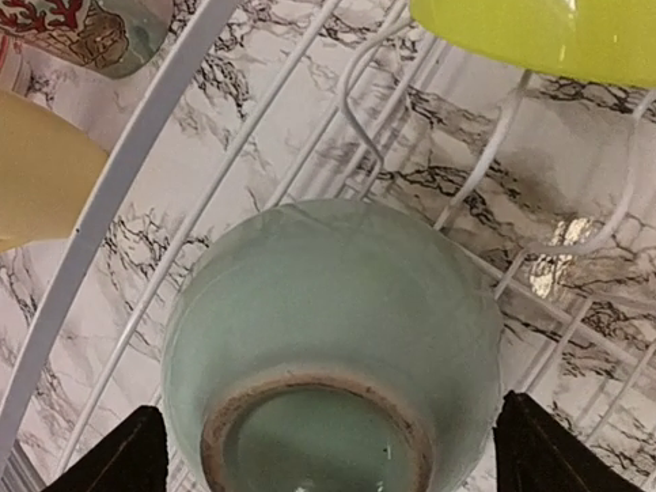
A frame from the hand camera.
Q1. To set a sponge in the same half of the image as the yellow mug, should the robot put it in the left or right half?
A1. left

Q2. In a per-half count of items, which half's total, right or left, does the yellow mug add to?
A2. left

